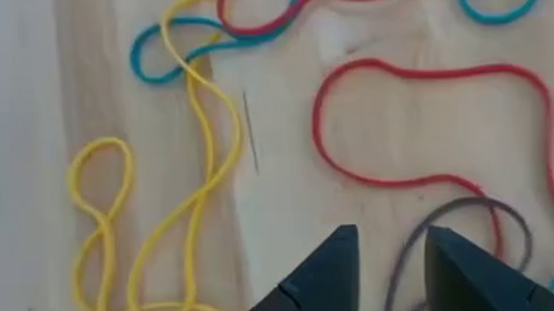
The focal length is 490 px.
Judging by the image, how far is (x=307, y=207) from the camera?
17.6 cm

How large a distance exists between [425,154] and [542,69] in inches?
1.94

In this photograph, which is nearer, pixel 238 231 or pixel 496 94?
pixel 496 94

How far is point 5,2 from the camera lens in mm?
279

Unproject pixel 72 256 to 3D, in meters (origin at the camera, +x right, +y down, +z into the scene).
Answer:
(-0.082, 0.041, 0.212)

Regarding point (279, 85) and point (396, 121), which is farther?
point (279, 85)

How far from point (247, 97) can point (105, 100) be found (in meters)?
0.07

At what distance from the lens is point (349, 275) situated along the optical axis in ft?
0.26

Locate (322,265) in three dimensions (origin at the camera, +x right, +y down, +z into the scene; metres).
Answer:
(0.008, 0.019, 0.083)

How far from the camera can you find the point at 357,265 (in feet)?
0.28

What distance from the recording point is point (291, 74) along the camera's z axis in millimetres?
195

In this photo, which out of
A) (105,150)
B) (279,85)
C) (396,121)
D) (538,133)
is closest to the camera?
(538,133)

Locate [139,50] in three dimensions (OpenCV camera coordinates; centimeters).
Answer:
(-6.0, -4.7, 23.1)

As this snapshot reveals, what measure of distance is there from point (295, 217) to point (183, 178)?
0.168ft

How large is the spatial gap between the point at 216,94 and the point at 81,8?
9.6 cm

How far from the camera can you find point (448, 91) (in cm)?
16.7

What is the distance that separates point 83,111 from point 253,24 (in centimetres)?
8.7

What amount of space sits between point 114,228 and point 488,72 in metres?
0.16

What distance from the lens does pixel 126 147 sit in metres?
0.22

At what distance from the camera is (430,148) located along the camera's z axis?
0.16m

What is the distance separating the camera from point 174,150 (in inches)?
8.15

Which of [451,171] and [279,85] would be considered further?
[279,85]

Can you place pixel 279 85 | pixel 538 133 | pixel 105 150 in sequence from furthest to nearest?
pixel 105 150 → pixel 279 85 → pixel 538 133
